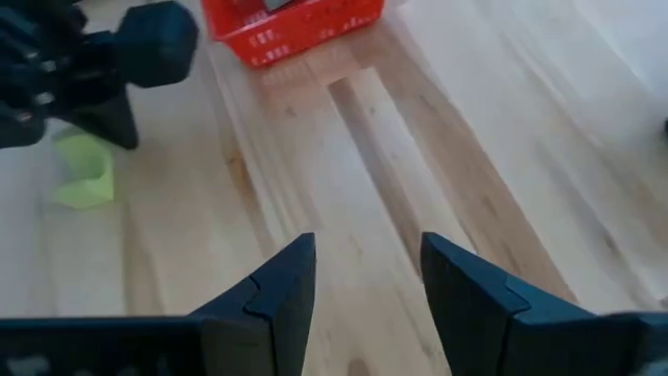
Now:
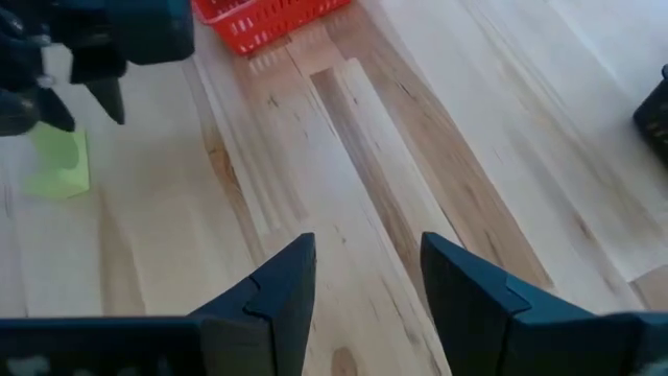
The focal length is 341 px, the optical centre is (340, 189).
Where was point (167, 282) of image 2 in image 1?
[186, 288]
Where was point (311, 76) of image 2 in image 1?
[328, 86]
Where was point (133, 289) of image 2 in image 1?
[153, 295]
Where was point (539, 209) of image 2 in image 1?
[561, 222]
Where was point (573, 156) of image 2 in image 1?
[599, 167]
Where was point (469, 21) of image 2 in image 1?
[489, 28]
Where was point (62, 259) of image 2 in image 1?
[88, 263]
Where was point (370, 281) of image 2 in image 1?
[384, 292]
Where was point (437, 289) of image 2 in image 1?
on the gripper
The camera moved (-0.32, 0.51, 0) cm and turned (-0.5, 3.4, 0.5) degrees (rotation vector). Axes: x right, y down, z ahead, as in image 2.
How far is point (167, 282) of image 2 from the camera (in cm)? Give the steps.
Same point in image 1: (186, 288)
Lens distortion: small
Without the rotation = (186, 288) rotated by (0.5, -3.4, -0.5) degrees = (162, 289)
Parallax in y = 289 - 282 = 7 px, too small to triangulate
Estimated depth ≈ 24.5 cm
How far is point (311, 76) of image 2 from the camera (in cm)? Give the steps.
Same point in image 1: (328, 86)
Lens distortion: small
Without the rotation = (328, 86) rotated by (0.5, -3.4, -0.5) degrees = (307, 83)
Parallax in y = 83 - 76 = 7 px, too small to triangulate
Estimated depth ≈ 29.0 cm
